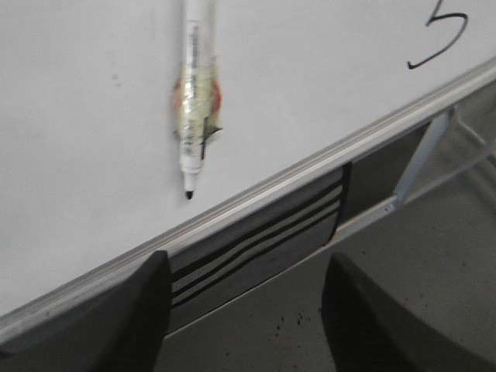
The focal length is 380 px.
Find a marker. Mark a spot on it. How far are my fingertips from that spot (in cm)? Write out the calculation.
Where the fingertips would meet: pixel (247, 279), depth ≈ 11.6 cm
Marker: pixel (198, 69), depth ≈ 22.3 cm
Ahead = object depth - fingertip depth = 22.3 - 11.6 = 10.7 cm
Right of the fingertips ≈ -2.9 cm
Down from the fingertips ≈ -9.2 cm
Distance = √(ahead² + right² + down²) = √(10.7² + (-2.9)² + (-9.2)²) = 14.4 cm
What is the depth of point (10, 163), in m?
0.213
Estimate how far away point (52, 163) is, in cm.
22.0
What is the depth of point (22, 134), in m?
0.208
